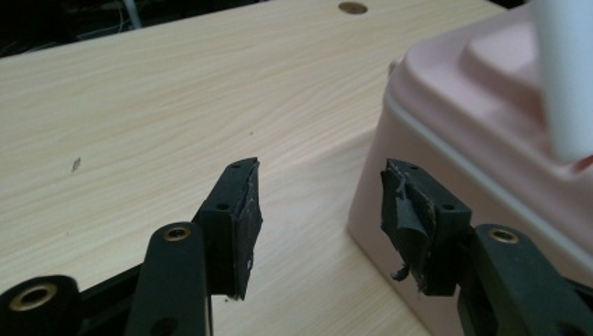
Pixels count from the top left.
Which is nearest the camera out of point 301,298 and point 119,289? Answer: point 119,289
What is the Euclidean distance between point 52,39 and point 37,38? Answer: approx. 0.076 metres
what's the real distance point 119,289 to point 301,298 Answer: approx. 0.159 metres
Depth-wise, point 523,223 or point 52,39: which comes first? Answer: point 523,223
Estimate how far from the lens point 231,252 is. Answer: approx. 0.076 metres
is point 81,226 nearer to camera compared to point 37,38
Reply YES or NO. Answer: YES
